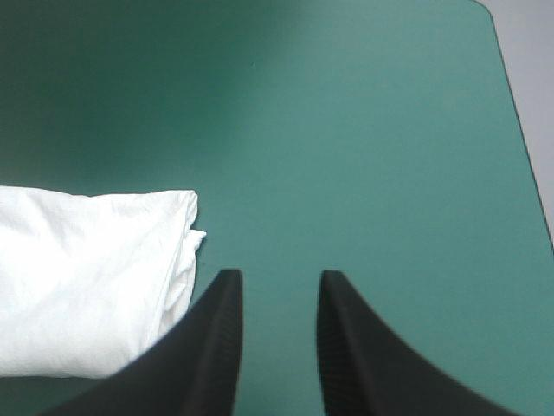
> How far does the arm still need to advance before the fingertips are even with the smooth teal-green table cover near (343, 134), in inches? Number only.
13.7
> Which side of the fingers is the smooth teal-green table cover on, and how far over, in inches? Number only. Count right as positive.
+2.7
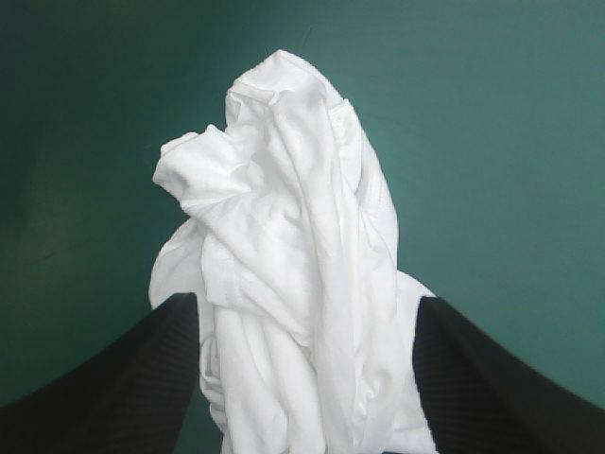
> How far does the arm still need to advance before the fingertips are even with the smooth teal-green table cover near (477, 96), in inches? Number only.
8.5
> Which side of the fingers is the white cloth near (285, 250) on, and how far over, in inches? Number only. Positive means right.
-0.4
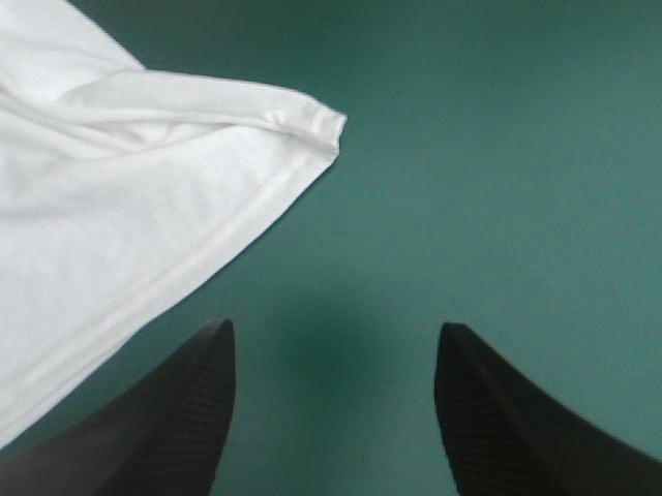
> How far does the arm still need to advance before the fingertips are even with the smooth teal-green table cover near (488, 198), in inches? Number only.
6.9
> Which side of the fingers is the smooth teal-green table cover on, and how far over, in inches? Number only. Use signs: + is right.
+3.5
